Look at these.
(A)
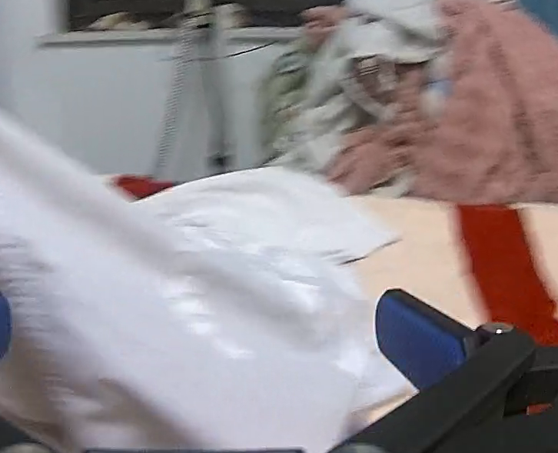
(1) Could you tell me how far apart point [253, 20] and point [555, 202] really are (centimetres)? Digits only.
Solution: 109.0
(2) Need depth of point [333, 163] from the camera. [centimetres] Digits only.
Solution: 127.7
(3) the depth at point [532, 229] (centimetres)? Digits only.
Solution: 60.0
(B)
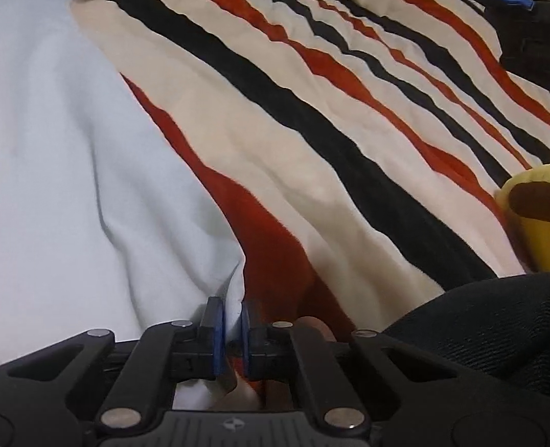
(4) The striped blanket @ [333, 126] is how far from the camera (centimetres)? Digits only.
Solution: 39.9
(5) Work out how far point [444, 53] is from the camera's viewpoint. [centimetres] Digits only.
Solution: 94.5
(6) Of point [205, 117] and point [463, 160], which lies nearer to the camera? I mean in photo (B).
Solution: point [205, 117]
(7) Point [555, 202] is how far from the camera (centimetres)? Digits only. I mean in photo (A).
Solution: 114.8
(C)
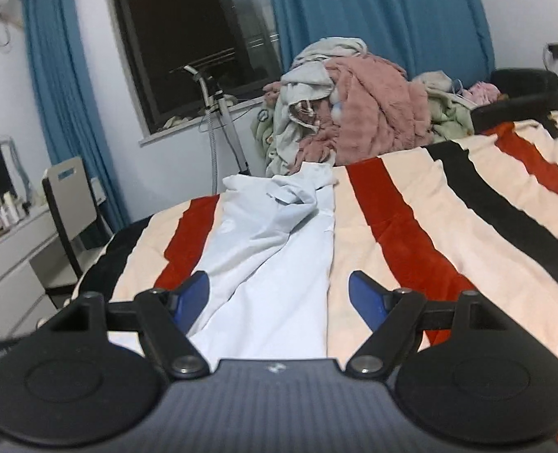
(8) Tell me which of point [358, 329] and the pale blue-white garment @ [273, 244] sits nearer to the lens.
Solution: point [358, 329]
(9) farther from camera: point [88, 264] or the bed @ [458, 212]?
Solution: point [88, 264]
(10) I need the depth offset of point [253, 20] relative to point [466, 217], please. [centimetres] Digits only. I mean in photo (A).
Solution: 111.0
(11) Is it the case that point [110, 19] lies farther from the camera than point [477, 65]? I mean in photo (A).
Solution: Yes.
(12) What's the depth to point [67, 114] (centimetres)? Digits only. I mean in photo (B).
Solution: 20.2
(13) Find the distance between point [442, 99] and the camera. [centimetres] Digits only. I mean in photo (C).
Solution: 120.5
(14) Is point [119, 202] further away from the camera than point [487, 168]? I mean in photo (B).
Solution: No.
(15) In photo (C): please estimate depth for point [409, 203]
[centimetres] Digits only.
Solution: 51.7
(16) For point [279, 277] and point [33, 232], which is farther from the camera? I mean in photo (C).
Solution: point [33, 232]
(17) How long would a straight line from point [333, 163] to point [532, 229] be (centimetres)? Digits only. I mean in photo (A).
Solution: 71.3
